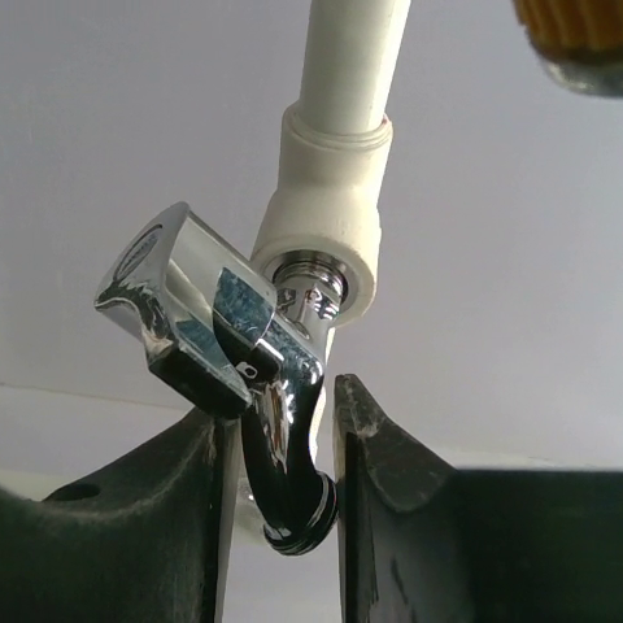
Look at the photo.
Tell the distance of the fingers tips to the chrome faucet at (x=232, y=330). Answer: Looks like 4.8 centimeters.
